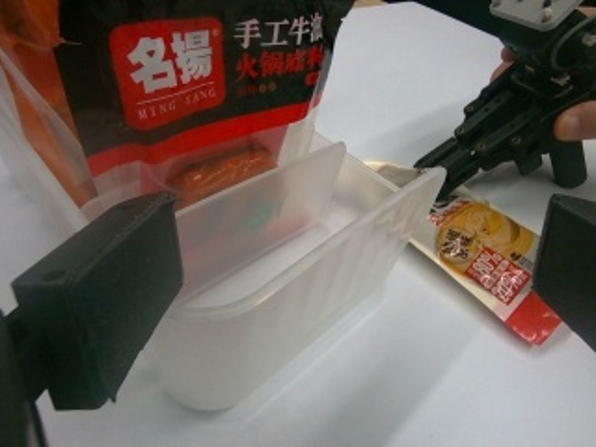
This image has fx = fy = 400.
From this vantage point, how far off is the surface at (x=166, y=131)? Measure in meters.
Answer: About 0.146m from the camera.
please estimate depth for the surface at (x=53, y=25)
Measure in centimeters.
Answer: It's 11.6cm away.
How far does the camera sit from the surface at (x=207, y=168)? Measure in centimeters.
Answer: 17.0cm, roughly.
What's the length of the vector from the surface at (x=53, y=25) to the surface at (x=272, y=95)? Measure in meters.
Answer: I'd say 0.080m.
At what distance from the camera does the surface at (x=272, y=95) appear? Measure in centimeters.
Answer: 17.1cm from the camera.
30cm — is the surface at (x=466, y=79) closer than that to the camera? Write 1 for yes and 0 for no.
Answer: 0
